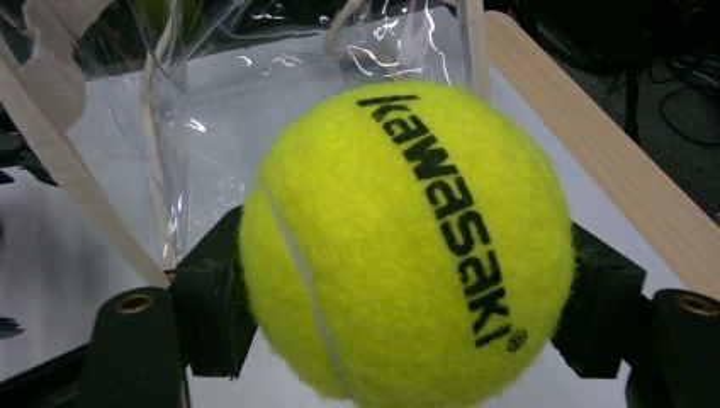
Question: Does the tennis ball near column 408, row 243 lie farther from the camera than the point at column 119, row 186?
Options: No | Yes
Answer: No

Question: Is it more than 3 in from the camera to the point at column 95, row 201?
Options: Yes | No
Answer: Yes

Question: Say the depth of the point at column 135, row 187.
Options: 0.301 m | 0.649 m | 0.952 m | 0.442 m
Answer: 0.301 m

